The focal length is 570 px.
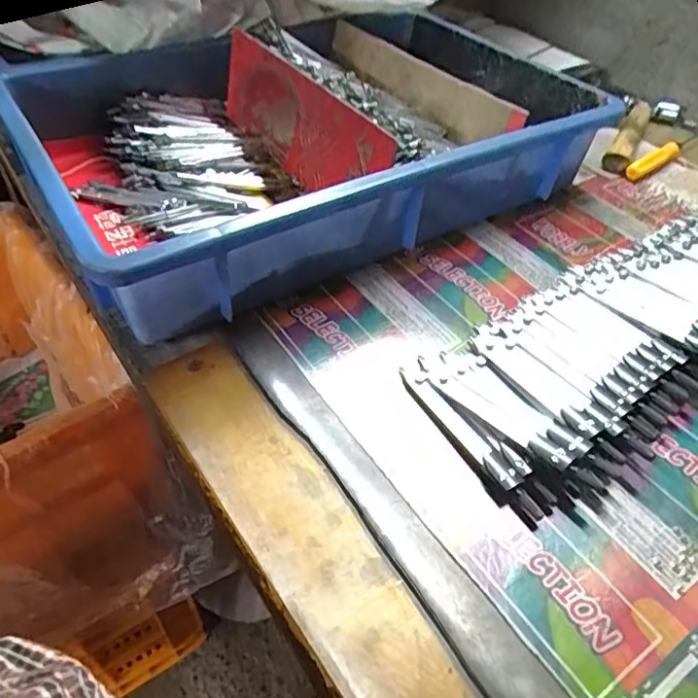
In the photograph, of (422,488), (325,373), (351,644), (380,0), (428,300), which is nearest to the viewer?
(351,644)

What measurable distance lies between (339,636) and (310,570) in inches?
1.25

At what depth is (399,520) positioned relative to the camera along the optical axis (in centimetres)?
28.0

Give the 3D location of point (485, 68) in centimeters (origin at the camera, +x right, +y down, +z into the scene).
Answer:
(12.7, -26.0, 53.0)

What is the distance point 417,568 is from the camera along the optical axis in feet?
0.865

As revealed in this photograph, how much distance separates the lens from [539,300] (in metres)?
0.387

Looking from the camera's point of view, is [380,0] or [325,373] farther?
[380,0]

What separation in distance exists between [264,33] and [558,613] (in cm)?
50.1

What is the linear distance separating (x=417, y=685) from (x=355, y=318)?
8.75 inches

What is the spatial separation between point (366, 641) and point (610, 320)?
252 mm

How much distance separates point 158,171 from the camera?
45.3 cm

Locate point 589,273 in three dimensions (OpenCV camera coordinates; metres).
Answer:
(0.172, -0.054, 0.408)

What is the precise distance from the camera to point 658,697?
23.5cm

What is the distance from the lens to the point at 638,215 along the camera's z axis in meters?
0.489

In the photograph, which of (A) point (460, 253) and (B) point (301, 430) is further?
(A) point (460, 253)

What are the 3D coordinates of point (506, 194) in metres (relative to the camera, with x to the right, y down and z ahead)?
(0.126, -0.123, 0.455)

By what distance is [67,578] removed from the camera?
543mm

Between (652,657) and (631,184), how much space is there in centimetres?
41.6

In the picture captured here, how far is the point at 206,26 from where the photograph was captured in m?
0.462

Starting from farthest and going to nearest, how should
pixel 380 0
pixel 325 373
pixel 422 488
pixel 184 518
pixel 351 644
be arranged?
pixel 184 518
pixel 380 0
pixel 325 373
pixel 422 488
pixel 351 644

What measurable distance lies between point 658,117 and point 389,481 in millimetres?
529

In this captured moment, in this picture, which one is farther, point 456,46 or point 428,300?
point 456,46

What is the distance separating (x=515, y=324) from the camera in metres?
0.369
